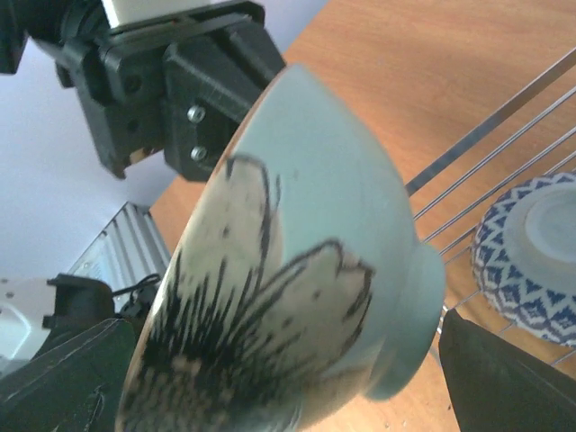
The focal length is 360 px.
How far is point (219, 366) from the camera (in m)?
0.066
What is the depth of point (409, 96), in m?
0.410
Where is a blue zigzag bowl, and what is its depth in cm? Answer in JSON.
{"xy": [525, 238], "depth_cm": 20.9}
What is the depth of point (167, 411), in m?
0.067
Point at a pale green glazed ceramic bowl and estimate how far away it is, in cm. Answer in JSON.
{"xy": [297, 306], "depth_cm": 6.7}
